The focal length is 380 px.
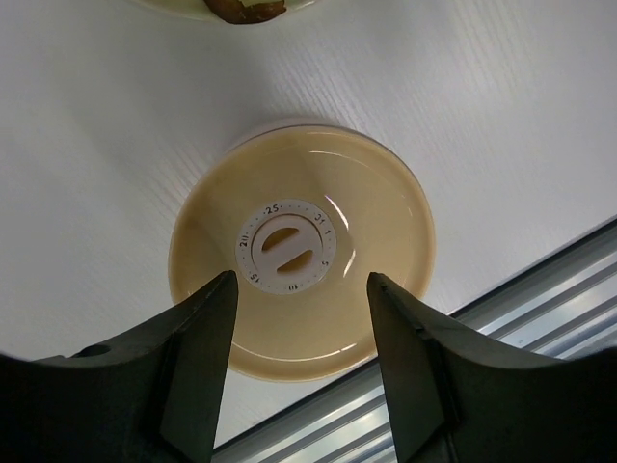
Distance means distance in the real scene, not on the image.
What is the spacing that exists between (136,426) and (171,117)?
17.4 centimetres

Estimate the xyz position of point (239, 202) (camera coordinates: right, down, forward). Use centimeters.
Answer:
(-2.8, -1.3, 14.8)

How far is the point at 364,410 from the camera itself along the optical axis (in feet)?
0.965

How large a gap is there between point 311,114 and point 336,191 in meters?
0.075

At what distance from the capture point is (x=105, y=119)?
0.648 feet

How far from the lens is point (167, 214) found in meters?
0.220

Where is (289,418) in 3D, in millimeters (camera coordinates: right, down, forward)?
(-16, 142, 291)

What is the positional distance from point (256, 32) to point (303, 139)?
3.37 inches

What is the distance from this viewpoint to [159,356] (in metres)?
0.072

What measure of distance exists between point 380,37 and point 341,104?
1.57 inches

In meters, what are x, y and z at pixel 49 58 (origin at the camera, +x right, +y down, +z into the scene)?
(-0.129, -0.088, 0.185)

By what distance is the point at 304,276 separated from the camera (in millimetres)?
164

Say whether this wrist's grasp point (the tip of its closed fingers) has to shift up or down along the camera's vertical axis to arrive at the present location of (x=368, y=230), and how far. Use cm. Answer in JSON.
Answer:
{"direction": "up", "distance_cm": 2.1}

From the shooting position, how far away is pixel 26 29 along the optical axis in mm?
179

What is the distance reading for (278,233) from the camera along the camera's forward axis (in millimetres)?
155

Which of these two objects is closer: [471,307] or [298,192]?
[298,192]

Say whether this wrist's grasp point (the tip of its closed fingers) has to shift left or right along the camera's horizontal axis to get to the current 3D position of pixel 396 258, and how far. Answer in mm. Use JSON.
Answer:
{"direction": "right", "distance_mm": 41}

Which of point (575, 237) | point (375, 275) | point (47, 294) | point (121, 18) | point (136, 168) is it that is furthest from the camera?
point (575, 237)

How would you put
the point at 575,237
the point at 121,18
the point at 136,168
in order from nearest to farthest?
the point at 121,18
the point at 136,168
the point at 575,237

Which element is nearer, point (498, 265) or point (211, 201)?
point (211, 201)

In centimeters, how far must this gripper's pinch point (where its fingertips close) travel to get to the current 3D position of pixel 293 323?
3.1

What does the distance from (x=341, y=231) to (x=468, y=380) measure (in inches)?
4.04

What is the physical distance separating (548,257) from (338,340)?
18.5 cm

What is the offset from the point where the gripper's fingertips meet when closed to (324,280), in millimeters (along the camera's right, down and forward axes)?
(8, 1, 17)

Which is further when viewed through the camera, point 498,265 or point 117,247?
point 498,265

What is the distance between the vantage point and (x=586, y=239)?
0.879 ft

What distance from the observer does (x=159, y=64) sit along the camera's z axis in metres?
0.191
